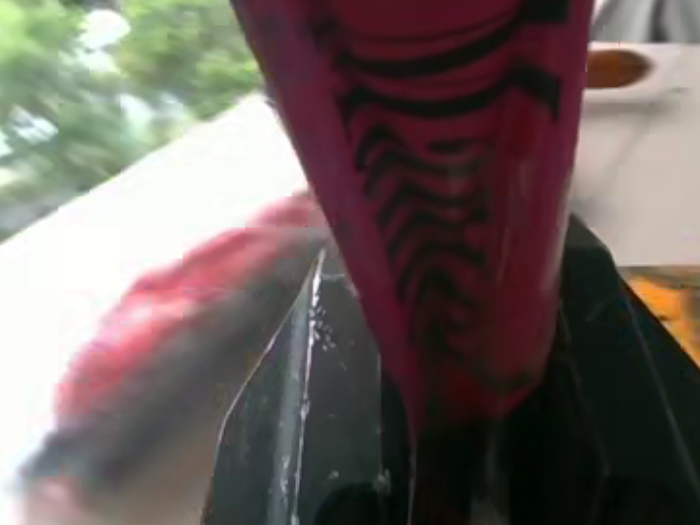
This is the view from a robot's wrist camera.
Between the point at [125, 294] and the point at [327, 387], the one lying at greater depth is the point at [125, 294].
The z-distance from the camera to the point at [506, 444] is 0.07m.
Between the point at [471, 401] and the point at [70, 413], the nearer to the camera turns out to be the point at [471, 401].
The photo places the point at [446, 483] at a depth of 0.07m.
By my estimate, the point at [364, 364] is 0.07m from the camera.
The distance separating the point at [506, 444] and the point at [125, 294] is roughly 0.40m.
